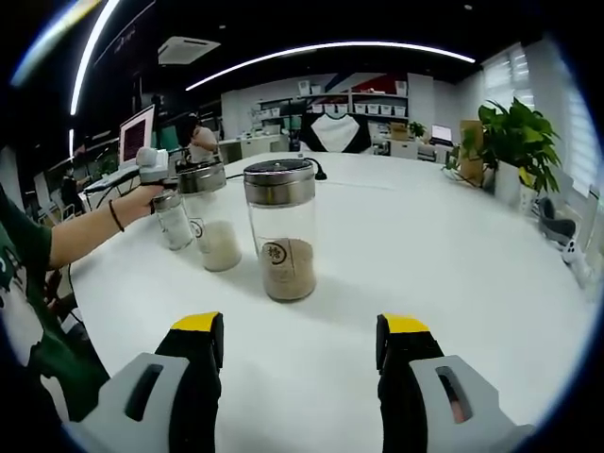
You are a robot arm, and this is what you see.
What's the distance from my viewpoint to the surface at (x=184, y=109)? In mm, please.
Around 1604 mm.
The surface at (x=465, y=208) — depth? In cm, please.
Around 35.1 cm.
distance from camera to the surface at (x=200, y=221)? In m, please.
Around 0.191 m.
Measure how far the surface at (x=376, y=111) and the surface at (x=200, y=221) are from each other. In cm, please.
Around 486.5 cm.
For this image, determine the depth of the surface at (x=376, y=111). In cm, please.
Around 382.6 cm.
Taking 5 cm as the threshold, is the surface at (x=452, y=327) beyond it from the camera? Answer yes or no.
Yes.
